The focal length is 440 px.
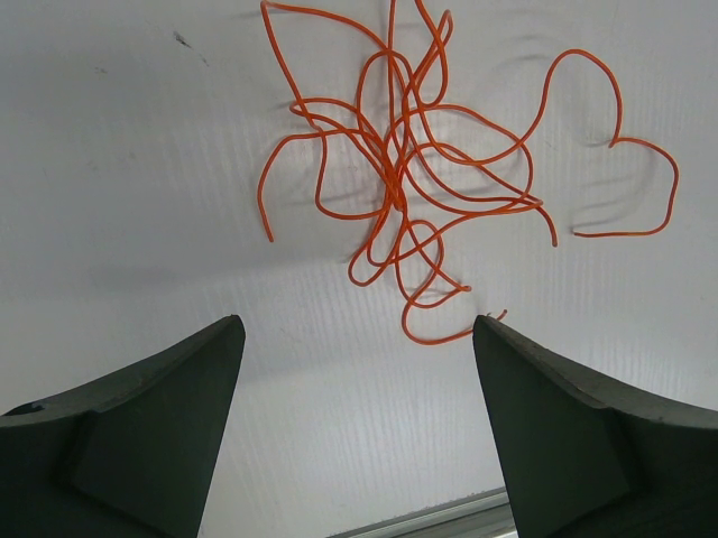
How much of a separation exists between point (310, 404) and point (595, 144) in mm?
202

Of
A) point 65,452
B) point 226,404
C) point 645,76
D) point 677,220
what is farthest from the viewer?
point 677,220

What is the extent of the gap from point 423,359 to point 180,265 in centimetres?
13.4

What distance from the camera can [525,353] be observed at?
106 mm

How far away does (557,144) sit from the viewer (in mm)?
223

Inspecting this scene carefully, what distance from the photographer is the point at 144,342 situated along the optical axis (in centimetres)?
20.5

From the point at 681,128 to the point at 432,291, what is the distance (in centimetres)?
16.3

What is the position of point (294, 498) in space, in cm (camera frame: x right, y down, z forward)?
(-3.8, 12.7, 25.0)

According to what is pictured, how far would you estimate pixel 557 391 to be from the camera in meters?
0.09

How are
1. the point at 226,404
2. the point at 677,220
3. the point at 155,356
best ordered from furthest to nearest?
1. the point at 677,220
2. the point at 226,404
3. the point at 155,356

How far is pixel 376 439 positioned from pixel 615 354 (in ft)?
0.52

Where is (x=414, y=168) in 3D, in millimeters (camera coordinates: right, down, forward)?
(25, -51, 210)

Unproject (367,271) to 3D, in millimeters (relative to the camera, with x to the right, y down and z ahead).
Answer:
(3, -2, 219)

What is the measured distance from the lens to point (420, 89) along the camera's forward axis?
20.0 cm

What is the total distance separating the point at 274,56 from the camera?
0.18 meters

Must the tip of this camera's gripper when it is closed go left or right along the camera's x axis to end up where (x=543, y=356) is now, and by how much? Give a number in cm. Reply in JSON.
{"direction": "right", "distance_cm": 4.5}

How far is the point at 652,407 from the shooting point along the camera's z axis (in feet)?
0.24

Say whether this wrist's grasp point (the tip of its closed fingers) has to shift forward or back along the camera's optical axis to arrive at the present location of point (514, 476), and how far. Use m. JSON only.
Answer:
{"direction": "back", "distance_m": 0.038}

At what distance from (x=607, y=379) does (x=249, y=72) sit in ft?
0.56

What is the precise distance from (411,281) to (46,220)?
0.543ft

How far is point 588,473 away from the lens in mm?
75

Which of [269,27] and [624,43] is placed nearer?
[269,27]

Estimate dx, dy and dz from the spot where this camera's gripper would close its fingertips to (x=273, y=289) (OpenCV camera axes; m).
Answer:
(-0.041, -0.011, 0.062)

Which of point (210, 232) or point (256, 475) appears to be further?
point (256, 475)

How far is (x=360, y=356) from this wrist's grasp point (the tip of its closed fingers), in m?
0.09

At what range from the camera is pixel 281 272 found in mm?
210

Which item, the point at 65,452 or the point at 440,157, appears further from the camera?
the point at 440,157
